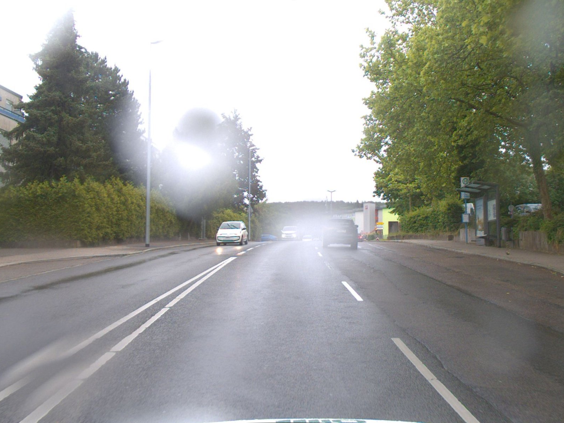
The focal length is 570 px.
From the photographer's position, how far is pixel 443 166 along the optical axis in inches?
1472

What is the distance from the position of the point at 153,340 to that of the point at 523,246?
2087 cm

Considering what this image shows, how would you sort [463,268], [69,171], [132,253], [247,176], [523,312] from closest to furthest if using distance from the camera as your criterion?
[523,312] < [463,268] < [132,253] < [69,171] < [247,176]

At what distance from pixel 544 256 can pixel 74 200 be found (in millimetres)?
19351

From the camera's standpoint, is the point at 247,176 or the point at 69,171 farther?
the point at 247,176

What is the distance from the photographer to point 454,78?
18.6 m

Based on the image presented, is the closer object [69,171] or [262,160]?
[69,171]

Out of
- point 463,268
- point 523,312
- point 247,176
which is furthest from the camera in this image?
point 247,176

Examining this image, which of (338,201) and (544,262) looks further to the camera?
(338,201)

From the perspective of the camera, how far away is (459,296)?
10.6 m

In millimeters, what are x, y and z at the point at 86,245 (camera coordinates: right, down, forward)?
(-8727, 1450, 25577)

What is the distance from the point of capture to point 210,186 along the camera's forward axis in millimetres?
43592

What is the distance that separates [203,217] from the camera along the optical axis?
167 feet

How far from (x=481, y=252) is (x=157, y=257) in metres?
12.7

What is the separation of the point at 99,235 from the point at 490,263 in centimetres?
1797

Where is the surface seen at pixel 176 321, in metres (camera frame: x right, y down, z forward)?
(-1.45, 1.44, 7.83)

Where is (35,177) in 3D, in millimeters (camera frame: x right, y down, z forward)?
(-12250, -1608, 28464)

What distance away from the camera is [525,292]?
11063 mm

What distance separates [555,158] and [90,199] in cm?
2161

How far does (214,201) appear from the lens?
44665 millimetres

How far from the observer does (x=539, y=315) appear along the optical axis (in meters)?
8.90

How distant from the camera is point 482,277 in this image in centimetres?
1421

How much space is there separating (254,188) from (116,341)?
66.0 metres
